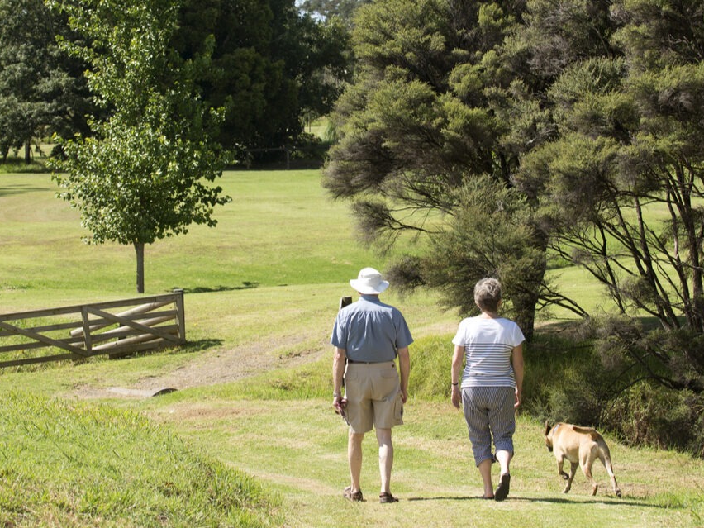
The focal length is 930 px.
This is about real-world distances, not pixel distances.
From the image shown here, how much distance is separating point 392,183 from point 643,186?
752cm

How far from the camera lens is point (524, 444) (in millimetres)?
14795

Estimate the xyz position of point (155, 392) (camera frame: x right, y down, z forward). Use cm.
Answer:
(-373, 243, 1767)

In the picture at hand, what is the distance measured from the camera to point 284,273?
35.8 meters

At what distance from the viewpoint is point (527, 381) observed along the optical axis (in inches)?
750

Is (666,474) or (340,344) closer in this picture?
(340,344)

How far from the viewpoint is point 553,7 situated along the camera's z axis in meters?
19.8

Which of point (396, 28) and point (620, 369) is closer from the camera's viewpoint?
point (620, 369)

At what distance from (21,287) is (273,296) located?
8.18 m

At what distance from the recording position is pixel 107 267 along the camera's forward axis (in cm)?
3496

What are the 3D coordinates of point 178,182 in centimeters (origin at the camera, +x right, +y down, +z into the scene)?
(-557, -263, 2995)

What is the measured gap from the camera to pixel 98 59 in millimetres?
29900

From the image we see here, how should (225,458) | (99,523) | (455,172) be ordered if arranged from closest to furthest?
1. (99,523)
2. (225,458)
3. (455,172)

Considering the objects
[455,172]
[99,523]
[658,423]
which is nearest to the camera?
[99,523]

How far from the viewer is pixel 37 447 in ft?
24.6

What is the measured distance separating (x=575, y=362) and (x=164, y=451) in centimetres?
1248

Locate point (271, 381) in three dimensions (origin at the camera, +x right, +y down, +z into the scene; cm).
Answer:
(-166, 242, 1919)

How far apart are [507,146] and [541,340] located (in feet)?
14.2

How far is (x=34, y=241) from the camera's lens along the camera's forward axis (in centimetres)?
3829

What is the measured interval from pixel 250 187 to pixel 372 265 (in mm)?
25749

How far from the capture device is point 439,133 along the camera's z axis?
21.8 metres

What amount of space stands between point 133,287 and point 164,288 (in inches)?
41.0

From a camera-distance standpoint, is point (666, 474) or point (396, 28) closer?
point (666, 474)
